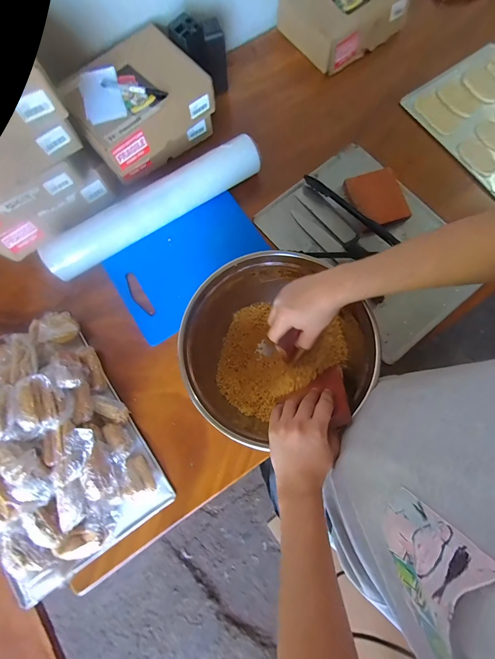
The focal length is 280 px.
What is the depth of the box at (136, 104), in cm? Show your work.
Edge pixels: (88, 143), (200, 66)
Actual size ≈ 30.5 cm
Size in the image = sqrt((200 - 88)^2 + (143 - 66)^2) = 136 px
Depth = focal length * actual size / size in the image = 280 * 30.5 / 136 = 62.8 cm
